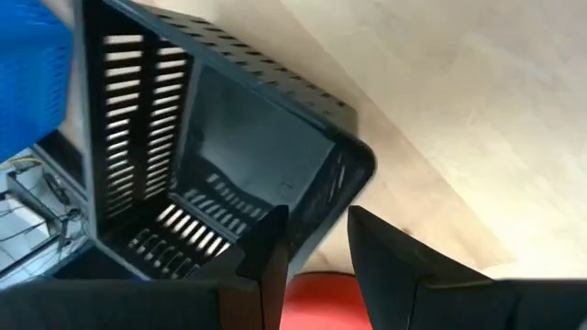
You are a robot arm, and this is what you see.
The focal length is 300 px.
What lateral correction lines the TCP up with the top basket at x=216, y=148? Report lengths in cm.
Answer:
left by 5.9 cm
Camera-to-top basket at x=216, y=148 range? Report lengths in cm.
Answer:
about 18.2 cm
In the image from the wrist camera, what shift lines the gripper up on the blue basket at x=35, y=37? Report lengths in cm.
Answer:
left by 15.4 cm; up by 6.8 cm
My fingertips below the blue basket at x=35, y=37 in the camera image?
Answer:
yes
